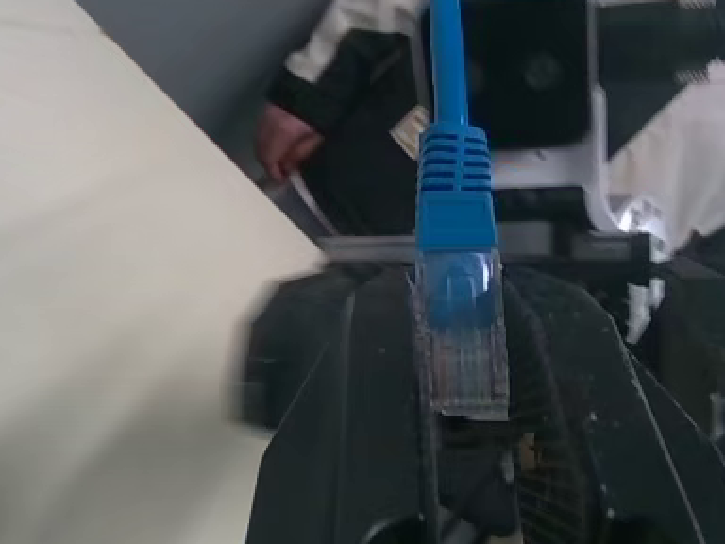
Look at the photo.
<question>Distance of the spot at pixel [463, 133] from the lens?</question>
<answer>Estimated at 107 millimetres.</answer>
<question>Given the spot at pixel [25, 535] and the spot at pixel [450, 267], return the one closer to the camera.</question>
<answer>Pretty sure it's the spot at pixel [450, 267].</answer>
<question>I want the one farther from the camera, the spot at pixel [686, 505] or the spot at pixel [418, 289].</question>
<answer>Looks like the spot at pixel [418, 289].</answer>
